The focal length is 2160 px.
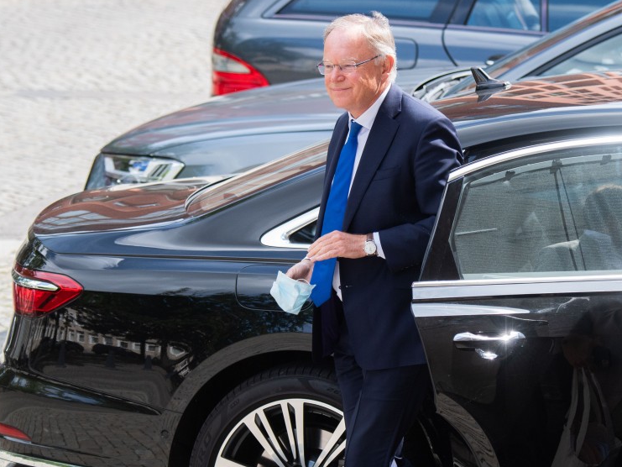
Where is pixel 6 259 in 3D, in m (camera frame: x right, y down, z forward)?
(-2.00, 0.17, 14.17)

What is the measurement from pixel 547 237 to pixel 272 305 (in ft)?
3.75

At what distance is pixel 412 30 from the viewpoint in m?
14.5

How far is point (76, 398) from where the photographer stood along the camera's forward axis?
23.3 ft

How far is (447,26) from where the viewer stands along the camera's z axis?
47.4ft

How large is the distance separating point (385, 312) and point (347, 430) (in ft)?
1.57

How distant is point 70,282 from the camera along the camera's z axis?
23.5ft

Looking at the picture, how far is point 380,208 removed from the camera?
5911mm

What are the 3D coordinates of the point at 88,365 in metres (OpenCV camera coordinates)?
(-0.72, 0.43, 7.03)

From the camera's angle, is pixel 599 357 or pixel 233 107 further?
pixel 233 107

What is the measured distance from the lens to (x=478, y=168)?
5.93 meters

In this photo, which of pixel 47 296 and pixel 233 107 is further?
pixel 233 107

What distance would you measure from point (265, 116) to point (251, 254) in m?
4.86

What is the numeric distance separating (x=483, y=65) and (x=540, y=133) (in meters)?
7.39

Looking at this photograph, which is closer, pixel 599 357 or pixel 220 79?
pixel 599 357

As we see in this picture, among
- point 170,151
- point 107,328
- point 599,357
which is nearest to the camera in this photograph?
point 599,357

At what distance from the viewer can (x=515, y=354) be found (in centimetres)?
565

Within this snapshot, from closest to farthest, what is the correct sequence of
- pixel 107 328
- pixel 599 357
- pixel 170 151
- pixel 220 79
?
pixel 599 357, pixel 107 328, pixel 170 151, pixel 220 79

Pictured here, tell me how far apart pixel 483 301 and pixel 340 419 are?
1.07 metres

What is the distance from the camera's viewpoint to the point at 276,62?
595 inches

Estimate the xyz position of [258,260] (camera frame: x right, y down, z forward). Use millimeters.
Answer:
(-168, 87, 6874)

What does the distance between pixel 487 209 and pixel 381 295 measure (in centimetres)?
38

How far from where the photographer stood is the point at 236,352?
6737 millimetres
